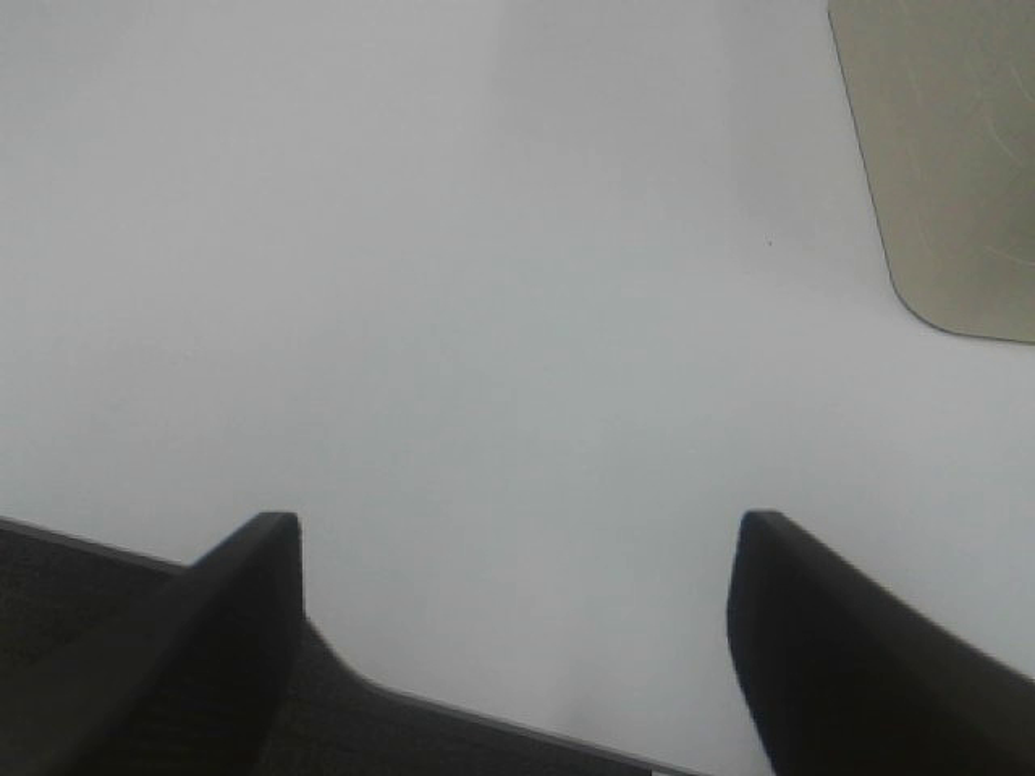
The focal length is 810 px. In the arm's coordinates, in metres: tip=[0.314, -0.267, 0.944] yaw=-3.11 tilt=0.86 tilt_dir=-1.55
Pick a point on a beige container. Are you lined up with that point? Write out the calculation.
Beige container: at (940, 71)
Going straight down, the gripper lands at: (493, 711)
Offset right in the picture: about 0.218 m
Offset up in the picture: about 0.287 m
Picture right, in the arm's axes = (cos(yaw), sin(yaw)) = (cos(-3.11), sin(-3.11)) = (-1.000, -0.032)
Picture up, in the arm's axes = (-sin(yaw), cos(yaw)) = (0.032, -1.000)
Move = offset right * picture right + offset up * picture up = 0.218 * (-1.000, -0.032) + 0.287 * (0.032, -1.000) = (-0.209, -0.294) m
New position = tip + move = (0.314, -0.267) + (-0.209, -0.294) = (0.105, -0.561) m
Distance to move = sqrt((-0.209)^2 + (-0.294)^2) = 0.361 m
Lined up (within 0.02 m)? 0.361 >= 0.02, so no
